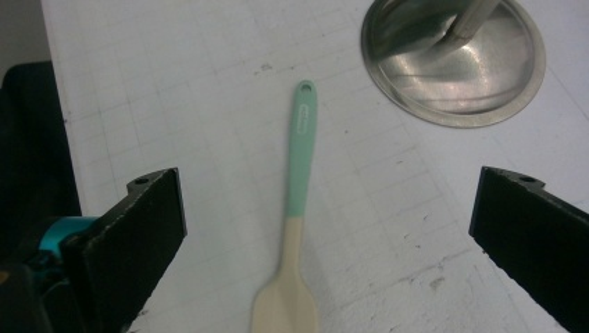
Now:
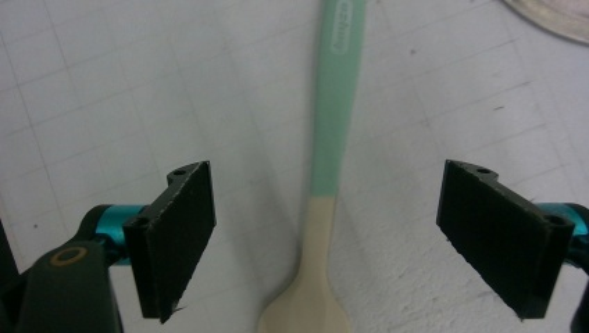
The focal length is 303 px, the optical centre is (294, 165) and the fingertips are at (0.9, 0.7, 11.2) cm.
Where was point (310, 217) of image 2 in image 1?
[287, 231]
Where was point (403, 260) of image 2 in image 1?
[348, 258]
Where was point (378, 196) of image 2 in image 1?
[330, 217]
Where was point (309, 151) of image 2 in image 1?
[285, 190]
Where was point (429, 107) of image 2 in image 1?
[358, 162]
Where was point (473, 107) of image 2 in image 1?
[384, 162]
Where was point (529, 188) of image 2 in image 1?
[423, 209]
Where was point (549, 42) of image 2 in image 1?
[424, 125]
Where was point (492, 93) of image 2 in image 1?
[395, 153]
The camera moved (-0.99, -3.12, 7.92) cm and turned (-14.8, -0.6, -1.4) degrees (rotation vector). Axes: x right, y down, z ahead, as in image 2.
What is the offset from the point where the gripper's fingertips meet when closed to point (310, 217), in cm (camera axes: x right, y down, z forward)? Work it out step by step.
Match in image 1: (287, 231)
Lens distortion: small
Without the rotation = (287, 231) rotated by (14.8, 0.6, 1.4) degrees = (290, 152)
Parallax in y = 152 - 217 = -65 px
Pixels from centre = 152 - 165 = -13 px
Depth = (focal length * move down - pixels from centre * move ahead) / parallax = (303 * (-3.12) - (-13) * 7.92) / (-65) = (-945.36 - (-102.96)) / (-65) = -842.4 / (-65) = 13.0 cm
Right of the camera = (x - centre x) * depth / focal length = (310 - 294) * 13.0 / 303 = 0.7 cm
Down from the camera = (y - centre y) * depth / focal length = (217 - 165) * 13.0 / 303 = 2.2 cm
Offset = (right, down, depth) - fingertips = (0.7, 2.2, 13.0) - (0.9, 0.7, 11.2) = (-0.2, 1.5, 1.8) cm
Between the fingers? no
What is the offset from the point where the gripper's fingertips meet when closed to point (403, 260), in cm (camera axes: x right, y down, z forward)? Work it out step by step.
Match in image 1: (348, 258)
Lens distortion: small
Without the rotation = (348, 258) rotated by (14.8, 0.6, 1.4) degrees = (348, 178)
Parallax in y = 178 - 260 = -82 px
Pixels from centre = 178 - 165 = 13 px
Depth = (focal length * move down - pixels from centre * move ahead) / parallax = (303 * (-3.12) - 13 * 7.92) / (-82) = (-945.36 - 102.96) / (-82) = -1048.32 / (-82) = 12.8 cm
Right of the camera = (x - centre x) * depth / focal length = (403 - 294) * 12.8 / 303 = 4.6 cm
Down from the camera = (y - centre y) * depth / focal length = (260 - 165) * 12.8 / 303 = 4.0 cm
Offset = (right, down, depth) - fingertips = (4.6, 4.0, 12.8) - (0.9, 0.7, 11.2) = (3.7, 3.3, 1.6) cm
Between the fingers? no
